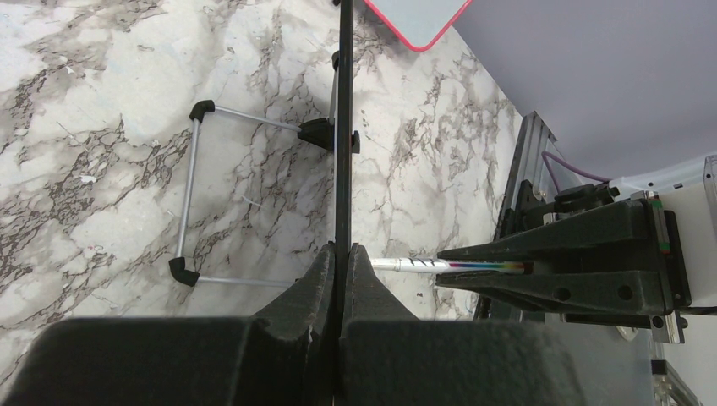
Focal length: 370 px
Say the depth of point (697, 211).
A) 78 millimetres
B) 182 millimetres
C) 51 millimetres
D) 119 millimetres
B
Say the depth of point (470, 295).
A) 888 millimetres
B) 136 millimetres
C) 254 millimetres
D) 475 millimetres
D
Which is closer to where the photo was taken from, point (654, 331) or point (95, 51)?
A) point (654, 331)
B) point (95, 51)
A
Say the depth of point (627, 338).
A) 724 millimetres
B) 336 millimetres
A
Need the camera-distance difference: point (359, 74) minus point (168, 332).
A) 821 millimetres
B) 440 millimetres
B
